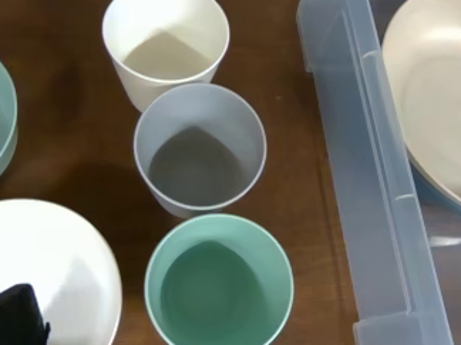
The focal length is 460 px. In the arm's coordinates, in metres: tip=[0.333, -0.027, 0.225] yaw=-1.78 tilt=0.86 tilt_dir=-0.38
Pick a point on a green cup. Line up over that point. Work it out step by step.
Green cup: at (219, 286)
Spot straight below the gripper: (197, 324)
Error right in the picture ≈ 0.013 m
Error up in the picture ≈ 0.025 m
Picture right, in the arm's axes = (cos(yaw), sin(yaw)) = (cos(-1.78), sin(-1.78)) = (-0.208, -0.978)
Picture up, in the arm's axes = (-sin(yaw), cos(yaw)) = (0.978, -0.208)
Move = error right × picture right + error up × picture up = 0.013 × (-0.208, -0.978) + 0.025 × (0.978, -0.208) = (0.022, -0.018) m
New position = tip + move = (0.333, -0.027) + (0.022, -0.018) = (0.355, -0.045) m
Distance to move = √(0.022² + (-0.018)²) = 0.028 m
Lined up to begin with (within 0.02 m)? 0.028 ≥ 0.02, so no
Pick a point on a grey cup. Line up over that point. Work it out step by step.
Grey cup: at (201, 151)
Spot straight below the gripper: (197, 324)
Error right in the picture ≈ -0.006 m
Error up in the picture ≈ 0.121 m
Picture right, in the arm's axes = (cos(yaw), sin(yaw)) = (cos(-1.78), sin(-1.78)) = (-0.208, -0.978)
Picture up, in the arm's axes = (-sin(yaw), cos(yaw)) = (0.978, -0.208)
Move = error right × picture right + error up × picture up = -0.006 × (-0.208, -0.978) + 0.121 × (0.978, -0.208) = (0.120, -0.019) m
New position = tip + move = (0.333, -0.027) + (0.120, -0.019) = (0.453, -0.046) m
Distance to move = √(0.120² + (-0.019)²) = 0.121 m
Lined up to begin with (within 0.02 m)? 0.121 ≥ 0.02, so no
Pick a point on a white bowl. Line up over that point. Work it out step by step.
White bowl: at (3, 243)
Spot straight below the gripper: (197, 324)
Error right in the picture ≈ -0.124 m
Error up in the picture ≈ 0.043 m
Picture right, in the arm's axes = (cos(yaw), sin(yaw)) = (cos(-1.78), sin(-1.78)) = (-0.208, -0.978)
Picture up, in the arm's axes = (-sin(yaw), cos(yaw)) = (0.978, -0.208)
Move = error right × picture right + error up × picture up = -0.124 × (-0.208, -0.978) + 0.043 × (0.978, -0.208) = (0.068, 0.112) m
New position = tip + move = (0.333, -0.027) + (0.068, 0.112) = (0.401, 0.085) m
Distance to move = √(0.068² + 0.112²) = 0.131 m
Lined up to begin with (within 0.02 m)? 0.131 ≥ 0.02, so no
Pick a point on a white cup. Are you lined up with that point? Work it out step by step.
White cup: at (167, 37)
Spot straight below the gripper: (197, 324)
Error right in the picture ≈ -0.038 m
Error up in the picture ≈ 0.200 m
Picture right, in the arm's axes = (cos(yaw), sin(yaw)) = (cos(-1.78), sin(-1.78)) = (-0.208, -0.978)
Picture up, in the arm's axes = (-sin(yaw), cos(yaw)) = (0.978, -0.208)
Move = error right × picture right + error up × picture up = -0.038 × (-0.208, -0.978) + 0.200 × (0.978, -0.208) = (0.204, -0.004) m
New position = tip + move = (0.333, -0.027) + (0.204, -0.004) = (0.537, -0.031) m
Distance to move = √(0.204² + (-0.004)²) = 0.204 m
Lined up (within 0.02 m)? 0.204 ≥ 0.02, so no
